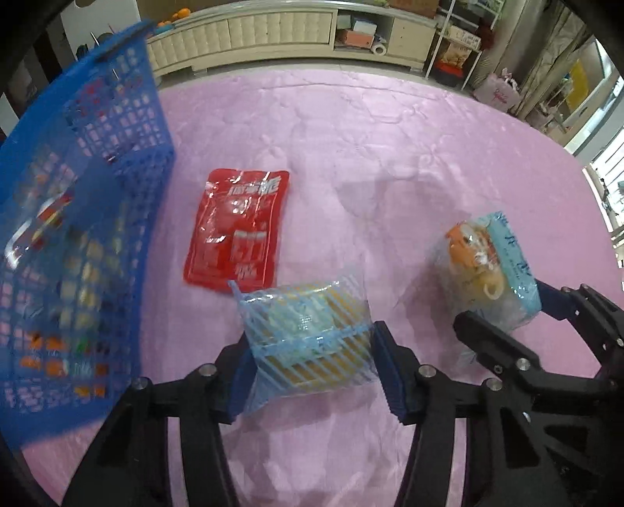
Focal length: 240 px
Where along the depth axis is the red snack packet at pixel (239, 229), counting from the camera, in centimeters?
Estimated at 13.7 cm.

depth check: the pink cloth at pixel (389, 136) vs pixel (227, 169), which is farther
My answer is the pink cloth at pixel (389, 136).

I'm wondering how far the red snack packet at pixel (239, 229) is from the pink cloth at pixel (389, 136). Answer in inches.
Just about 6.0 in.

